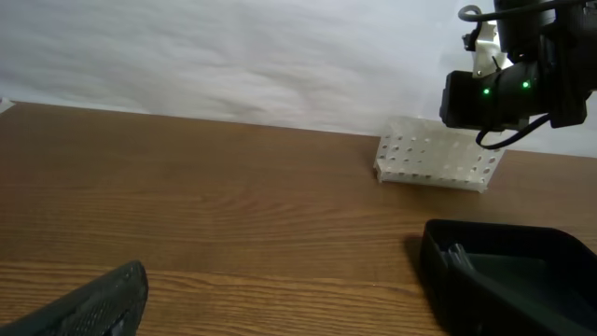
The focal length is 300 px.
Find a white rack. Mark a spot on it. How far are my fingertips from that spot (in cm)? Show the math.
Where the fingertips would meet: pixel (293, 280), depth ~ 9.7 cm
White rack: pixel (434, 161), depth ~ 46.8 cm
Ahead = object depth - fingertip depth = 46.8 - 9.7 = 37.1 cm
Right of the fingertips ~ 22.0 cm
Down from the fingertips ~ -4.8 cm
Total distance = sqrt(ahead**2 + right**2 + down**2) = sqrt(37.1**2 + 22.0**2 + (-4.8)**2) = 43.4 cm
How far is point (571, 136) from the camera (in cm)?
65.0
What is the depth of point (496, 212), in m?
0.452
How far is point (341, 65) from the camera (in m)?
0.575
